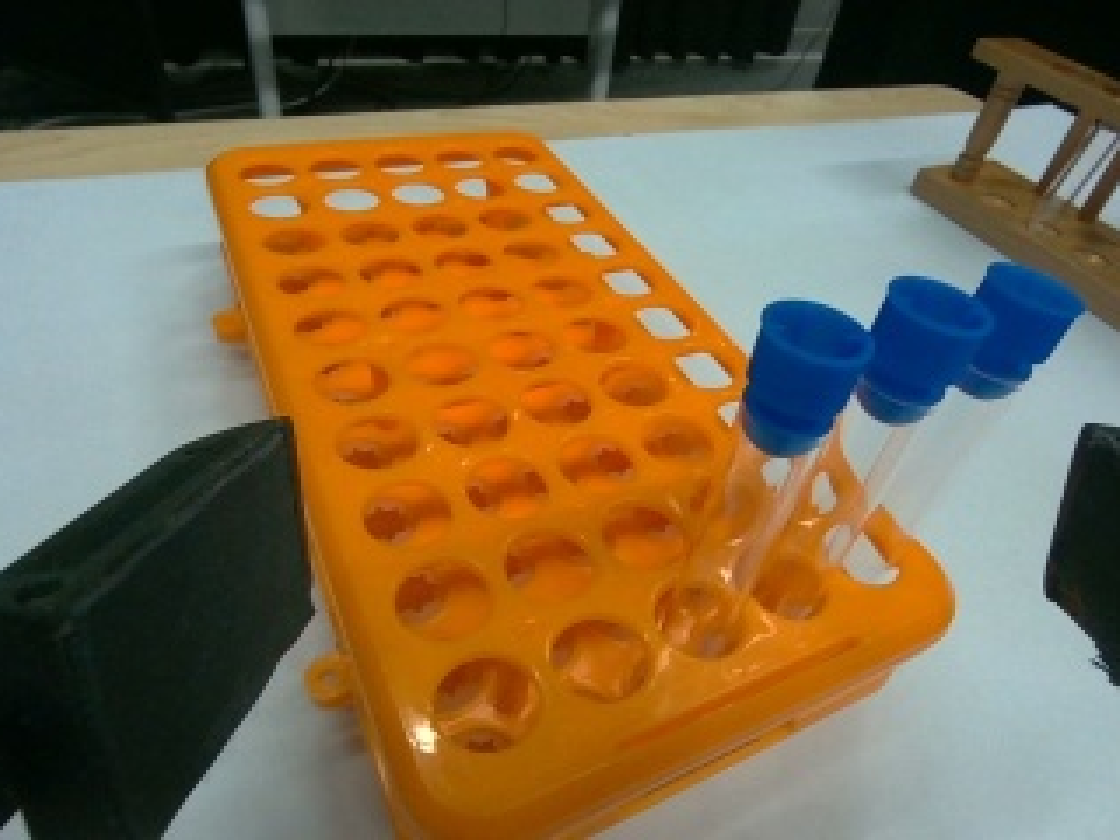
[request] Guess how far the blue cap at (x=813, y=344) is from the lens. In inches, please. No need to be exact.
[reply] 4
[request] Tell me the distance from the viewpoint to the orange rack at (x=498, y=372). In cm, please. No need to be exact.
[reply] 20
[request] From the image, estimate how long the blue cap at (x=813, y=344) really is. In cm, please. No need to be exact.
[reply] 2
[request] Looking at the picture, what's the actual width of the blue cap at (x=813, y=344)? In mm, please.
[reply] 15
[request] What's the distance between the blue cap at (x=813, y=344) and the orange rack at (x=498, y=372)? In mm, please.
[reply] 107
